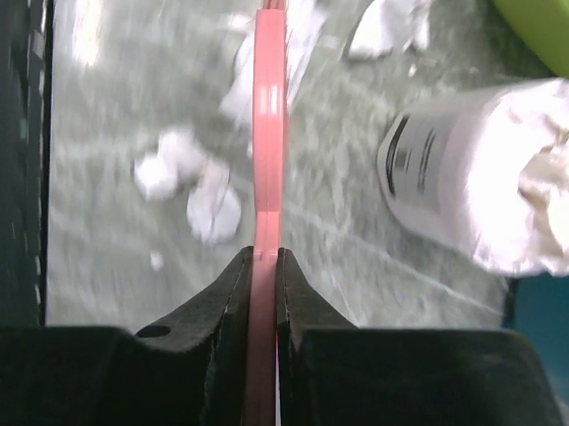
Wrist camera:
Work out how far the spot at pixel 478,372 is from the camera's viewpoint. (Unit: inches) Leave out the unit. 1.2
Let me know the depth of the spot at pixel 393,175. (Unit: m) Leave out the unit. 0.292
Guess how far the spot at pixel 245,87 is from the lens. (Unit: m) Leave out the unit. 0.284
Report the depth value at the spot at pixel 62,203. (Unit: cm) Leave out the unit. 26.8
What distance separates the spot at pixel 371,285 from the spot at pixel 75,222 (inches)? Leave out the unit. 9.2
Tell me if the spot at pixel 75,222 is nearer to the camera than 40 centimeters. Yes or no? Yes
